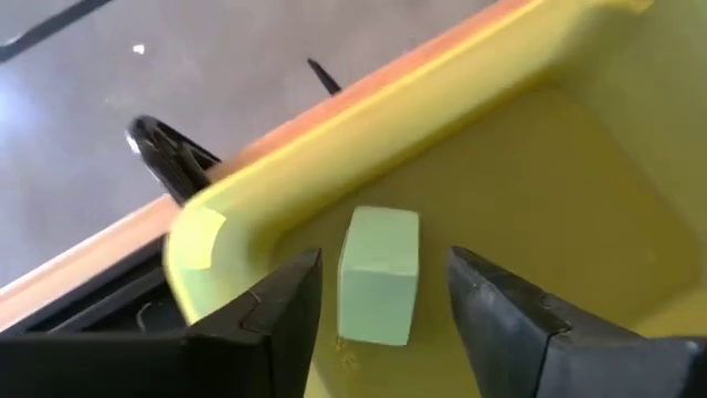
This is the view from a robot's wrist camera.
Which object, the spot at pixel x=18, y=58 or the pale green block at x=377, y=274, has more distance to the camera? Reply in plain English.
The farther one is the spot at pixel x=18, y=58.
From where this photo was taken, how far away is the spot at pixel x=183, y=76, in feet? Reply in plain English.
4.0 ft from the camera.
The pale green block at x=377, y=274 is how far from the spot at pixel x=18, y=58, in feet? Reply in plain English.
About 6.0 ft, straight-line.
